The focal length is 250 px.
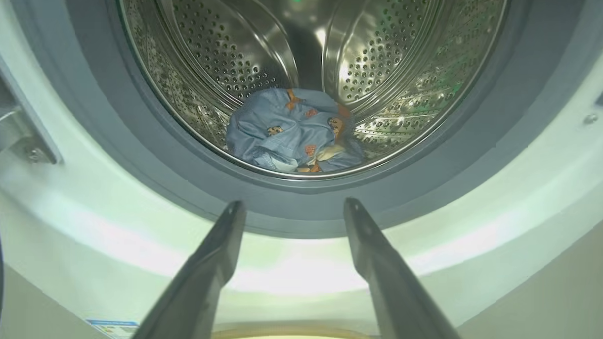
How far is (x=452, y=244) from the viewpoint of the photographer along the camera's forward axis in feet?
0.797

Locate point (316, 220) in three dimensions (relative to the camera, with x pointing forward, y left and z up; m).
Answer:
(0.226, -0.014, -0.046)

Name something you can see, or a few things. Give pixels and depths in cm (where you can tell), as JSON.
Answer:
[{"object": "hinge bracket", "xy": [7, 133]}, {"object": "blue label sticker", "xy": [111, 328], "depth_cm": 31.1}, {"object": "steel drum", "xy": [382, 62]}]

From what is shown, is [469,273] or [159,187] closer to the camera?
[159,187]

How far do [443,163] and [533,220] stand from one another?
96 mm

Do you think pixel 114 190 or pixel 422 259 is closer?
pixel 114 190

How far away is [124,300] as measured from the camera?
25.4 centimetres

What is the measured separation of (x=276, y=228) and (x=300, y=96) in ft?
0.664

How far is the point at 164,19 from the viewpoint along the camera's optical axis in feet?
0.976

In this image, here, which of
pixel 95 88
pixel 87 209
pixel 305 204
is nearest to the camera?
pixel 95 88

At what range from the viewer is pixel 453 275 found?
268 mm

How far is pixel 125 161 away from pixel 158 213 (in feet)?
0.154

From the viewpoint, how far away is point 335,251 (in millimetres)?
234

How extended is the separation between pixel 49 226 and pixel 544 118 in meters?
0.352

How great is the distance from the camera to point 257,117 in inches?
12.35

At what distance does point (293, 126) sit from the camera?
0.309 meters

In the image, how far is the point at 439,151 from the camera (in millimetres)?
234

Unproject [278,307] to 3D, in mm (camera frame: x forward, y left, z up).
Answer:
(293, 26, -160)
